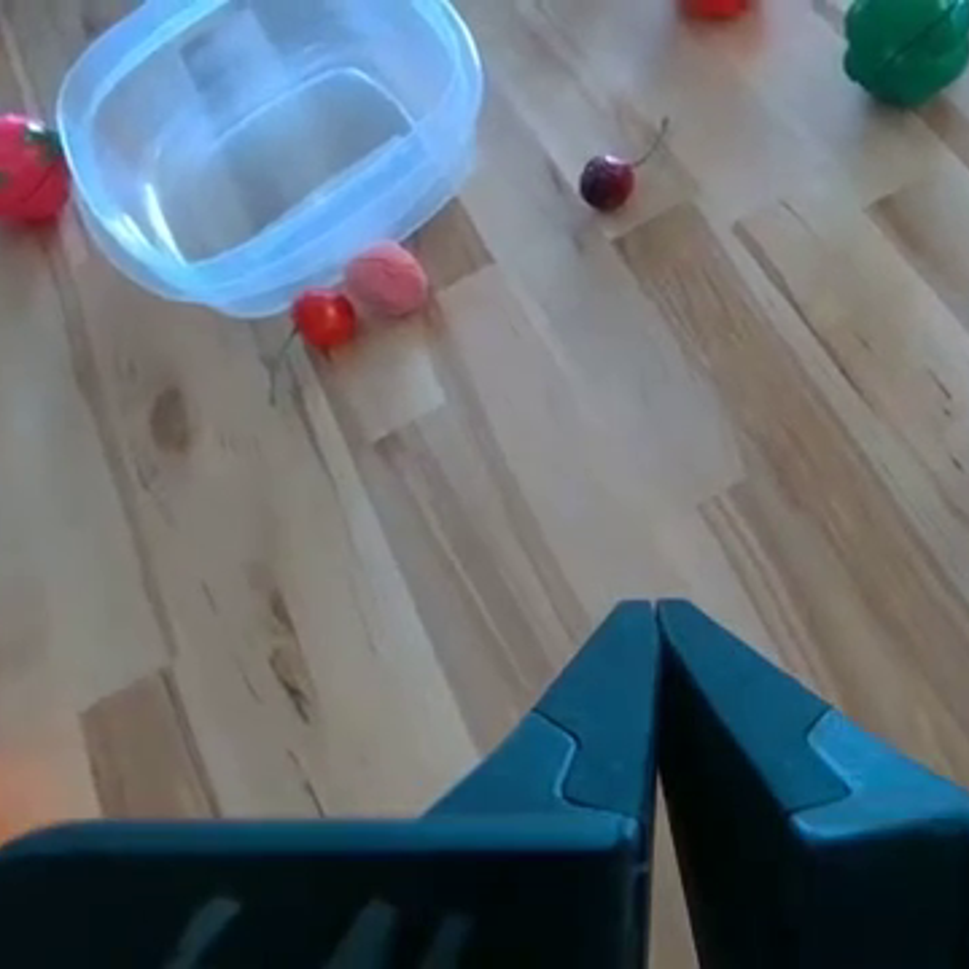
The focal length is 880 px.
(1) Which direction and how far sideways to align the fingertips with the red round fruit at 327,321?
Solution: 0.113m left
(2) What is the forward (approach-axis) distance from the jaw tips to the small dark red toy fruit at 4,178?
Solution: 0.336m
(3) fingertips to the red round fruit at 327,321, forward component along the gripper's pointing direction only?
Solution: 0.269m
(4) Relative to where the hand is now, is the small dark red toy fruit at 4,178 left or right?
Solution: left
